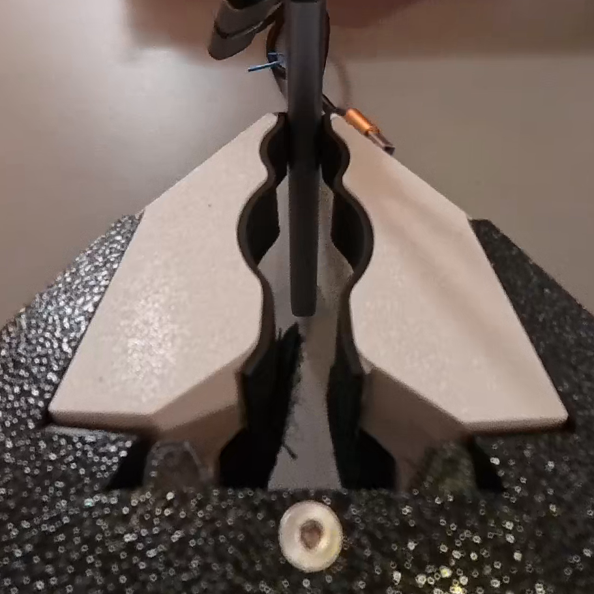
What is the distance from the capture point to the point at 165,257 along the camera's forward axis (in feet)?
0.289

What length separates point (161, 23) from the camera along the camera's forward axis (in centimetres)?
26.2

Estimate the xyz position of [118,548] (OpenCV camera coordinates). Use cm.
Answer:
(-1.6, 2.2, 5.6)

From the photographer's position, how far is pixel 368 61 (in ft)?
0.797

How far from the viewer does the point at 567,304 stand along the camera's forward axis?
0.081 metres

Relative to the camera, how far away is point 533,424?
69 mm

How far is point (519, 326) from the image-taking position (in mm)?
78

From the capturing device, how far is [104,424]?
69 millimetres

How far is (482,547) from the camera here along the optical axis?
0.183 ft

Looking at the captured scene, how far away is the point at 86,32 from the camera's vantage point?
259 millimetres
